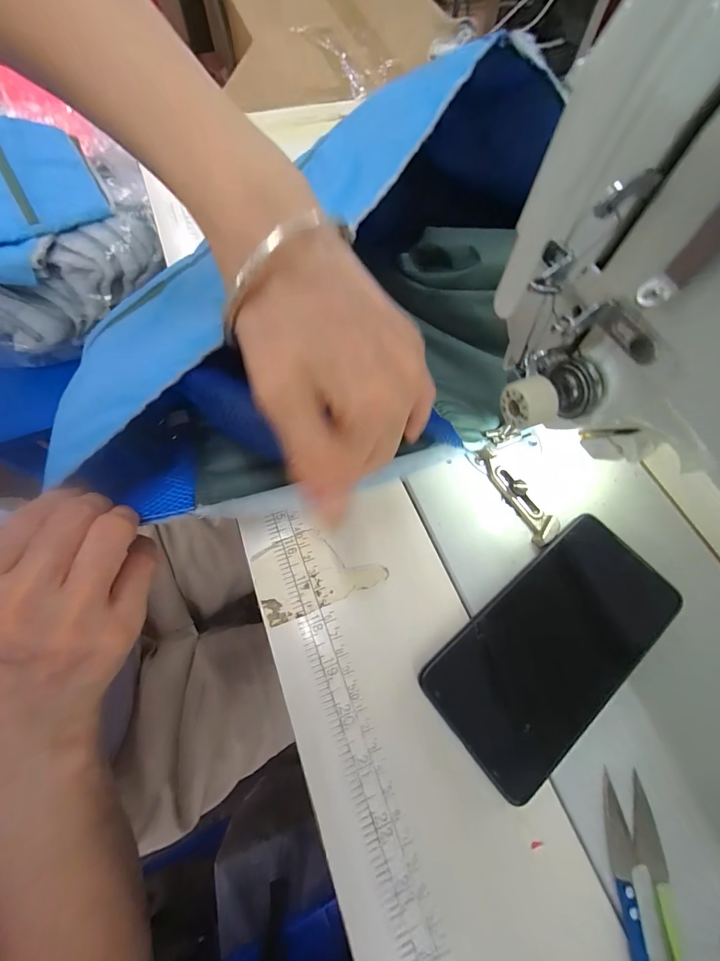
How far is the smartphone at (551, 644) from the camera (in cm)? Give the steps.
Opposite edges: (640, 556), (467, 751)
Actual size across the view ≈ 15.9 cm
Size in the image = √((640 - 467)² + (751 - 556)²) = 261 px
Focal length ≈ 350 px
Distance from the camera = focal length · actual size / size in the image = 350 · 15.9 / 261 = 21.3 cm
